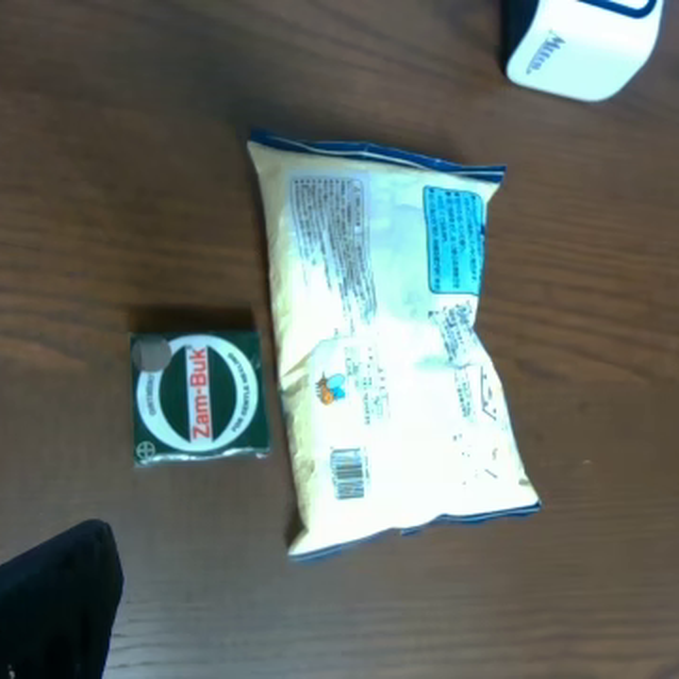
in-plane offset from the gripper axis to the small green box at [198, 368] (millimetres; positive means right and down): (-100, 70)
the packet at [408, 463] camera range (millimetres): 302
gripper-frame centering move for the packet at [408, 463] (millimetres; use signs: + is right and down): (1, 115)
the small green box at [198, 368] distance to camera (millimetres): 295
